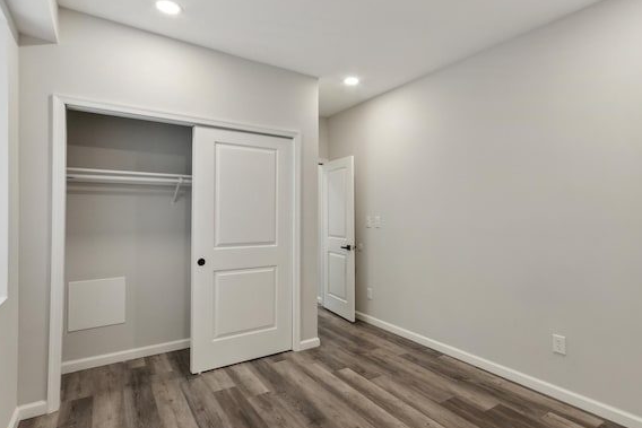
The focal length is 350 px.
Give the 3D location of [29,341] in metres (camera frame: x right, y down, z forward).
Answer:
(-1.86, 0.82, 2.27)

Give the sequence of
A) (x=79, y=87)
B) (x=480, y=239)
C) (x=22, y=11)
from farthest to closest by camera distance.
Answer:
(x=480, y=239) > (x=79, y=87) > (x=22, y=11)

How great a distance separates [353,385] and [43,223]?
95.2 inches

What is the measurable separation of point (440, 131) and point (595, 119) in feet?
4.14

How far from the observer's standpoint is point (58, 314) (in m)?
2.33

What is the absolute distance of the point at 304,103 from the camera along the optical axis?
3426 mm

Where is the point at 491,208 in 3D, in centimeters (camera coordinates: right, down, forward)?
(143, -5, 286)

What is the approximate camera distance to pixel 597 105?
2.23 m

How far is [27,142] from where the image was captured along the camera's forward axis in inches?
89.7

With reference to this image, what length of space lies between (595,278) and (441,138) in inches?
66.7

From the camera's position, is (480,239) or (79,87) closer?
(79,87)

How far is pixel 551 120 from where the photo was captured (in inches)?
97.1

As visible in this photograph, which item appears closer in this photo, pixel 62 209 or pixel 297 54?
pixel 62 209

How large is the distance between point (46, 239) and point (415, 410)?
2665 mm

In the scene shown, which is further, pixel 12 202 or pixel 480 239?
pixel 480 239

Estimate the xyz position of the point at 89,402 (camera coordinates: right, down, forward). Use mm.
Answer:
(-1567, 1285, 2403)

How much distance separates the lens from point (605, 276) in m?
2.19

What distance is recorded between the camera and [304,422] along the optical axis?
7.09 feet

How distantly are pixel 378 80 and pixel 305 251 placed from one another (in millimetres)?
1915

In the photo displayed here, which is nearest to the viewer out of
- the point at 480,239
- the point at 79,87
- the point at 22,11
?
the point at 22,11

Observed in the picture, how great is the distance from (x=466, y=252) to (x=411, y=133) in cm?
135

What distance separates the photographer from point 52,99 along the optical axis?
2.36 m

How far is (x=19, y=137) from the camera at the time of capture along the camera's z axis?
226 centimetres
